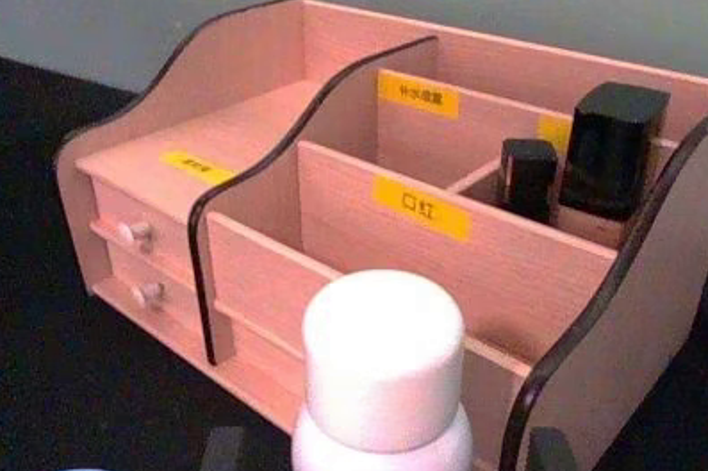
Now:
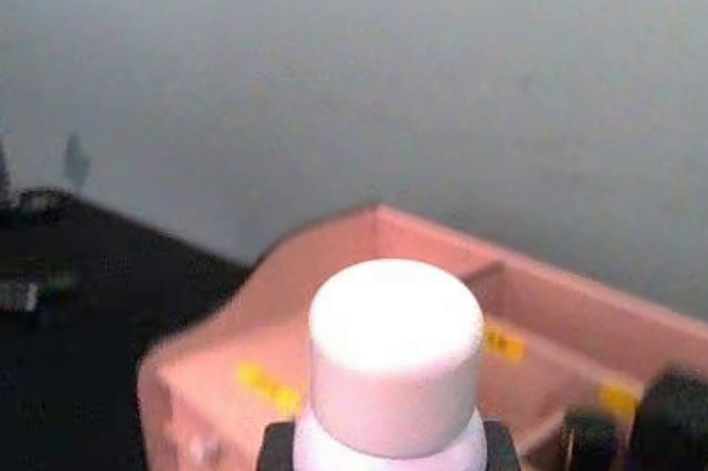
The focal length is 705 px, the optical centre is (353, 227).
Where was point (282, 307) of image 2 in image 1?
[207, 97]
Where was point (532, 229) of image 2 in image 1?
[464, 16]
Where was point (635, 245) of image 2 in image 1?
[569, 19]
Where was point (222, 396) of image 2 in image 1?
[148, 177]
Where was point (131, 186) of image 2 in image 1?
[40, 31]
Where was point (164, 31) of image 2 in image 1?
out of view
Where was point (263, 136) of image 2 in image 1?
out of view
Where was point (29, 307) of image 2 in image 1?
out of view
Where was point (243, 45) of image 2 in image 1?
out of view
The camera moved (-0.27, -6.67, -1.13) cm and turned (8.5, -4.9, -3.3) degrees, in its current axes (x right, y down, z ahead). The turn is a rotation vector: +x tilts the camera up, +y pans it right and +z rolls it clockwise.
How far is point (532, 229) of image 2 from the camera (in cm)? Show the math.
Match in image 1: (464, 16)
Lens distortion: small
With the camera's turn undone = (464, 16) rotated by (-8.5, 4.9, 3.3) degrees = (531, 131)
Parallax in y = 131 − 229 = -98 px
Pixels from centre = 131 − 227 = -96 px
Depth = (focal length × move down − pixels from centre × move ahead) / parallax = (705 × (-6.67) − (-96) × (-1.13)) / (-98) = (-4702.35 − 108.48) / (-98) = -4810.83 / (-98) = 49.1 cm
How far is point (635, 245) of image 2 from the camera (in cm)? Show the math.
Match in image 1: (569, 19)
Lens distortion: small
With the camera's turn undone = (569, 19) rotated by (-8.5, 4.9, 3.3) degrees = (638, 138)
Parallax in y = 138 − 245 = -107 px
Pixels from centre = 138 − 227 = -89 px
Depth = (focal length × move down − pixels from centre × move ahead) / parallax = (705 × (-6.67) − (-89) × (-1.13)) / (-107) = (-4702.35 − 100.57) / (-107) = -4802.92 / (-107) = 44.9 cm
